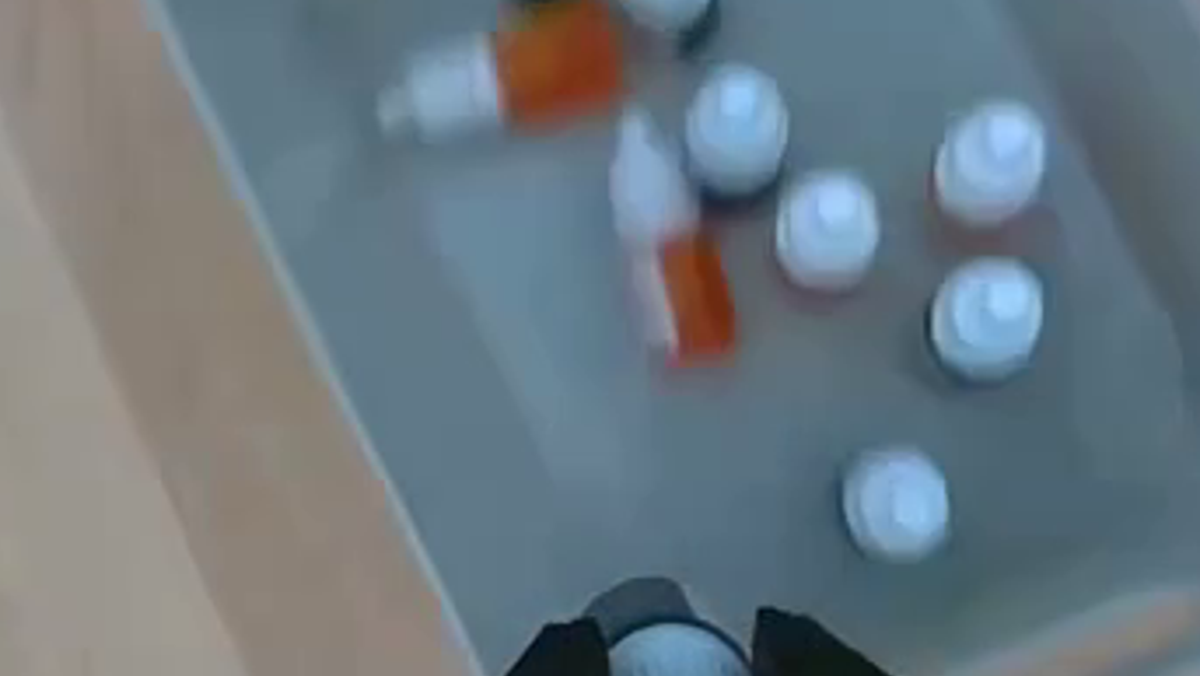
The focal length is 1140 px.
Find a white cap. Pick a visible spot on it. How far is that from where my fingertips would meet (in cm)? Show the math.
Where the fingertips would meet: pixel (667, 648), depth ≈ 11.0 cm
White cap: pixel (991, 159), depth ≈ 20.6 cm
Forward = object depth − fingertip depth = 20.6 − 11.0 = 9.6 cm
Right of the fingertips ≈ 6.8 cm
Down from the fingertips ≈ -7.2 cm
Total distance = √(forward² + right² + down²) = √(9.6² + 6.8² + (-7.2)²) = 13.8 cm
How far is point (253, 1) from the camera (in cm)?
24.4
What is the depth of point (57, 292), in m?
0.26
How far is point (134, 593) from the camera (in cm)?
25.7
